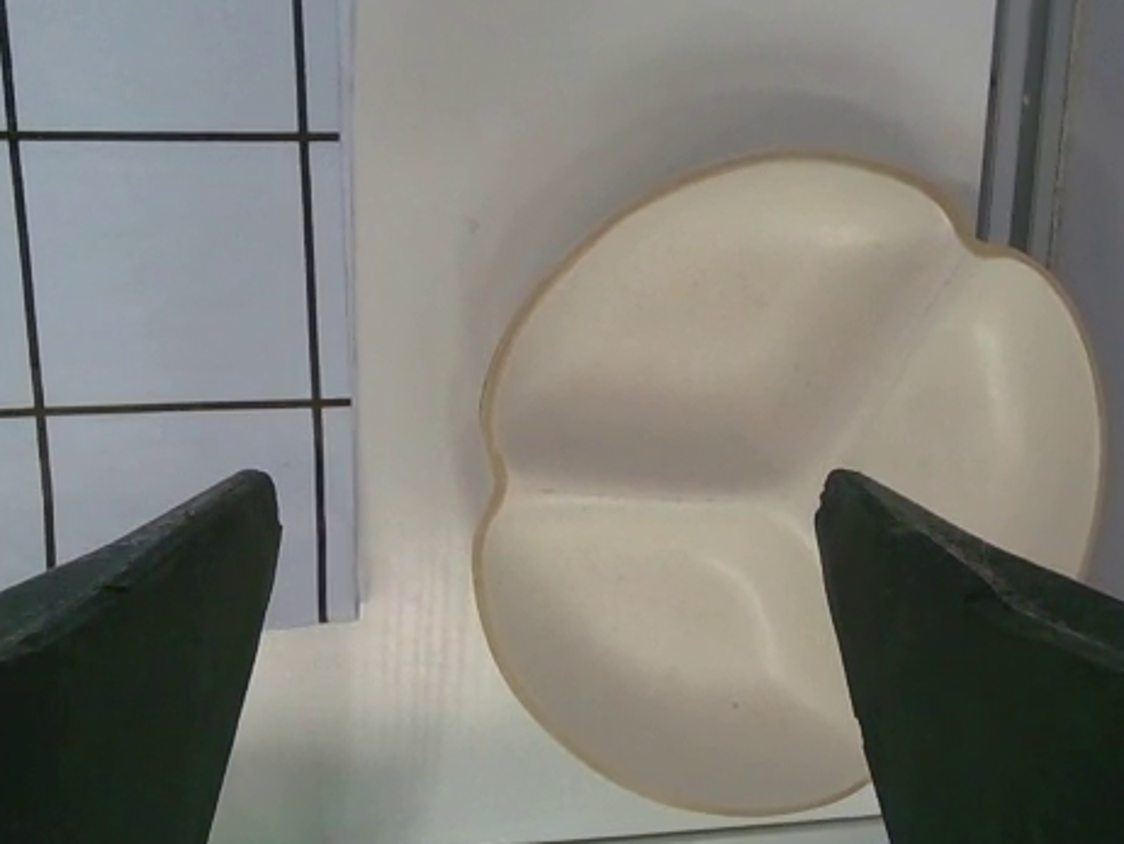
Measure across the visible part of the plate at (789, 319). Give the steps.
Actual span ≈ 20.2 cm
Edges: (527, 706), (991, 248)
Apparent span = √((991 - 527)² + (706 - 248)²) = 652 px
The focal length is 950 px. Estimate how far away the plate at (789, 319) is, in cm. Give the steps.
Distance from the camera = focal length × actual span / apparent span = 950 × 20.2 / 652 = 29.4 cm
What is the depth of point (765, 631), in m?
0.322
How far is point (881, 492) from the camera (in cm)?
12.7
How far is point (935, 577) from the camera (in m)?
0.104
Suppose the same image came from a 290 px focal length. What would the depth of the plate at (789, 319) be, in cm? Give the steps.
Distance from the camera = focal length × actual span / apparent span = 290 × 20.2 / 652 = 9.0 cm
